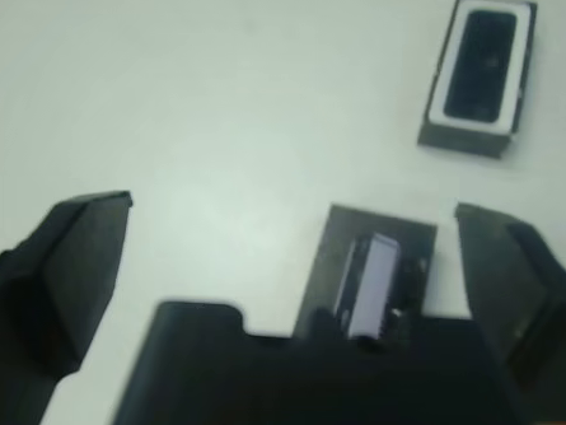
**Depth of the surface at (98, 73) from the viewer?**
Somewhere near 12.3 inches.

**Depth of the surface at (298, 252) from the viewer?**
Somewhere near 8.5 inches.

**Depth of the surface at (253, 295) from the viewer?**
Somewhere near 8.2 inches.

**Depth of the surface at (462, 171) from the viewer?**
Somewhere near 8.6 inches.

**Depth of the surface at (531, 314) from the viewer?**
Somewhere near 2.9 inches.

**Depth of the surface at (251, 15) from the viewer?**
Somewhere near 12.2 inches.

